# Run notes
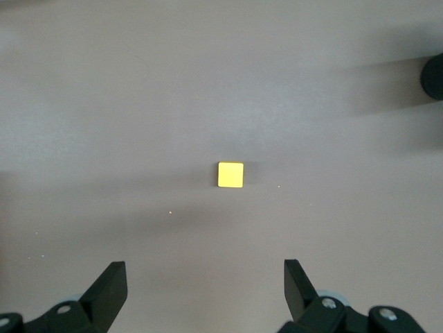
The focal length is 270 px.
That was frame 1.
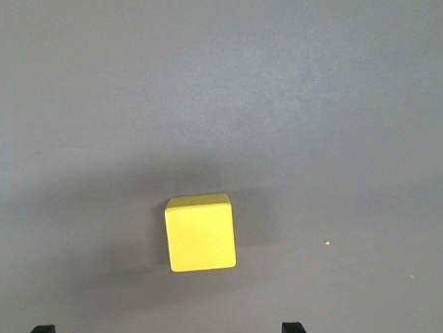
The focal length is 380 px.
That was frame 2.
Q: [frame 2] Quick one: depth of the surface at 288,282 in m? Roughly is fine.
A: Its depth is about 0.33 m.
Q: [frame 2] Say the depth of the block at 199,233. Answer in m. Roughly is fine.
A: Roughly 0.28 m from the viewpoint.
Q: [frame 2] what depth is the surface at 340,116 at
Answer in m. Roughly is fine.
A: I'd say 0.32 m.
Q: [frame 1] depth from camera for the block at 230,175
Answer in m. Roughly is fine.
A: Estimated at 0.54 m.
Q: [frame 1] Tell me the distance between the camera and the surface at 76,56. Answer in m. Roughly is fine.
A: Depth: 0.56 m.
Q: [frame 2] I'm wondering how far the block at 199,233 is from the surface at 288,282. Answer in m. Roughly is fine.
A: Around 0.10 m.
